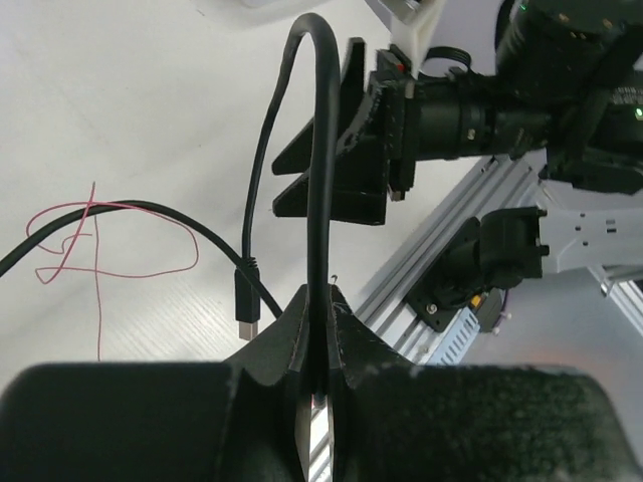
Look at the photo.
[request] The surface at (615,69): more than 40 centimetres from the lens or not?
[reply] No
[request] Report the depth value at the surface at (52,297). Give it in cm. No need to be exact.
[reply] 36 centimetres
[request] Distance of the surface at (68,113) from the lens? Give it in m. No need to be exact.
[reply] 0.41 metres
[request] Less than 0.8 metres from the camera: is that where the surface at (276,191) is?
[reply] Yes
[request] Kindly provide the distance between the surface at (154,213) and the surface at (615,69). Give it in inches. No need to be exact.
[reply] 16 inches
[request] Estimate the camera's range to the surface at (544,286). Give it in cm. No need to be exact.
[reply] 65 centimetres
